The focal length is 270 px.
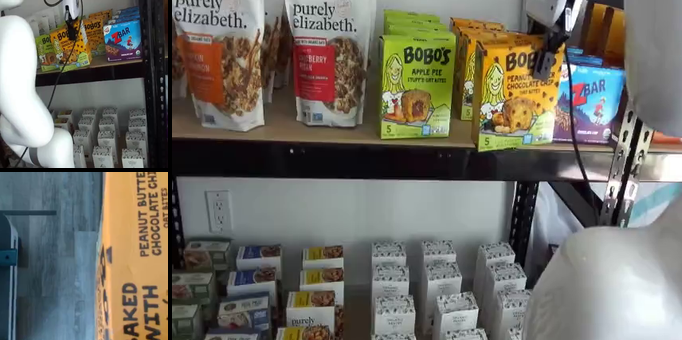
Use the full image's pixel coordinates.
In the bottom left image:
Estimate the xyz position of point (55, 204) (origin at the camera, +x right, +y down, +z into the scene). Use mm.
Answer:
(-112, -199, 1051)

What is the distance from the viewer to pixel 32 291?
100.8 cm

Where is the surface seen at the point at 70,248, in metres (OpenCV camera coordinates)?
(-0.052, -0.028, 1.037)

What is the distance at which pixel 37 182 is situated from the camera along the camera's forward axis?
1.057m

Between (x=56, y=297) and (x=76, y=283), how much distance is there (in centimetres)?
9.1

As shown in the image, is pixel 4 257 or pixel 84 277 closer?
pixel 4 257

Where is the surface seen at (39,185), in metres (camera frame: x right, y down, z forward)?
(-0.171, -0.276, 1.056)

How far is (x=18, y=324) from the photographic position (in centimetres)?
99.3

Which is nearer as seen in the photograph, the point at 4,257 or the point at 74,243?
the point at 4,257

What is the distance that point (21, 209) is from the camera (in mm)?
1042

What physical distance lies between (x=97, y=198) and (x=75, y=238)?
18.2 centimetres

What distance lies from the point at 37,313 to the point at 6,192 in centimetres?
47.8

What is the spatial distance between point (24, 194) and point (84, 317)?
0.522m

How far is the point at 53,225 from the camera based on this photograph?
104.2 cm

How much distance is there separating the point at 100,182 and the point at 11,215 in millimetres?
370

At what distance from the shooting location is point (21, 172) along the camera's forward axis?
105.8 centimetres

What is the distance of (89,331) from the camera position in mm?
1006

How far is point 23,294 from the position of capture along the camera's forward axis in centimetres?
100.5

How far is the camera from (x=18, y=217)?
1.037m

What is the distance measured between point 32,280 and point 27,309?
108 millimetres
